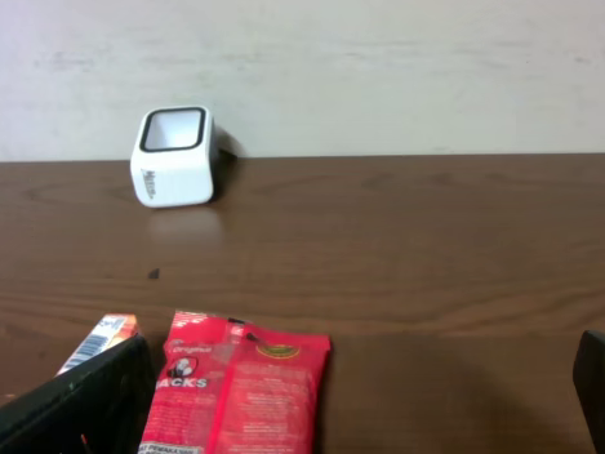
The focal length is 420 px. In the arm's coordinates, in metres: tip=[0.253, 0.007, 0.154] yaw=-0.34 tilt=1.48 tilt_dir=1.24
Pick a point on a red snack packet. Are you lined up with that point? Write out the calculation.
Red snack packet: at (236, 391)
Going straight down, the gripper lands: below the picture
Offset right in the picture: about -0.075 m
Offset up in the picture: about 0.092 m
Picture right, in the arm's axes = (cos(yaw), sin(yaw)) = (cos(-0.34), sin(-0.34)) = (0.943, -0.333)
Picture up, in the arm's axes = (-sin(yaw), cos(yaw)) = (0.333, 0.943)
Move = offset right * picture right + offset up * picture up = -0.075 * (0.943, -0.333) + 0.092 * (0.333, 0.943) = (-0.040, 0.112) m
New position = tip + move = (0.253, 0.007) + (-0.040, 0.112) = (0.213, 0.119) m
Length of the move = sqrt((-0.040)^2 + 0.112^2) = 0.119 m
Lined up (within 0.02 m)? 0.119 >= 0.02, so no
